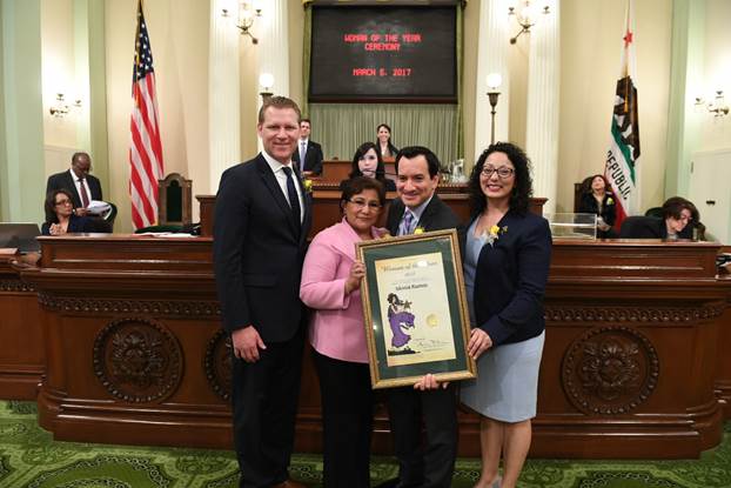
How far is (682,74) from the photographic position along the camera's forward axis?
32.0ft

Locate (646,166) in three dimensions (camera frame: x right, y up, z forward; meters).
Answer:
(5.65, 1.56, 10.34)

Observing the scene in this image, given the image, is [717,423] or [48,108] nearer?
[717,423]

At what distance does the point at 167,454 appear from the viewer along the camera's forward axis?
9.97ft

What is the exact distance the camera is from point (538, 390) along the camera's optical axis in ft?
9.98

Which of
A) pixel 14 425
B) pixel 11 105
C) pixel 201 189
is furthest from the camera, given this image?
pixel 201 189

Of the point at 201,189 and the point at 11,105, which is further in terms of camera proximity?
the point at 201,189

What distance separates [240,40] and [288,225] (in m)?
8.78

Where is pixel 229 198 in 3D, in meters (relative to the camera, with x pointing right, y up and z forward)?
(-0.58, 0.20, 2.21)

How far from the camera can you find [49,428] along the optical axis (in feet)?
10.7

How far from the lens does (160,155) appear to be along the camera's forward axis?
31.1 ft

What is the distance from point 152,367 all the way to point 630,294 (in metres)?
2.83

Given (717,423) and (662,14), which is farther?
(662,14)

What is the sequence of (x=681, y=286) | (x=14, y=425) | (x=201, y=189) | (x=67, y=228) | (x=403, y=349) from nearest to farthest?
(x=403, y=349)
(x=681, y=286)
(x=14, y=425)
(x=67, y=228)
(x=201, y=189)

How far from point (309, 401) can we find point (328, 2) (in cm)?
940

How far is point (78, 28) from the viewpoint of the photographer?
9.97 meters

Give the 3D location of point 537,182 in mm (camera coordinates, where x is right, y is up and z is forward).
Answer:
(3164, 1123, 9477)

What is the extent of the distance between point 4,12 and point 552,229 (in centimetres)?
979

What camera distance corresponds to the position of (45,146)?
353 inches

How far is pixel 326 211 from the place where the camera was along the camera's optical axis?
2.98 meters

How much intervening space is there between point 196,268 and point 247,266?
813 mm

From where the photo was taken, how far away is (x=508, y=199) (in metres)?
2.26

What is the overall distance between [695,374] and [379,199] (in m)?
2.27
